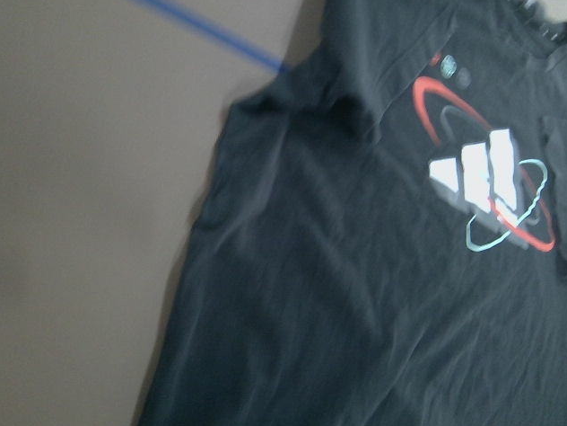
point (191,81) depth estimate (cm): 25.8
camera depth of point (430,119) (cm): 37.2
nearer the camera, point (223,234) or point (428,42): point (223,234)
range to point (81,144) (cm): 22.4
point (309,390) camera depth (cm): 28.4
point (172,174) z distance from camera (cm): 24.9
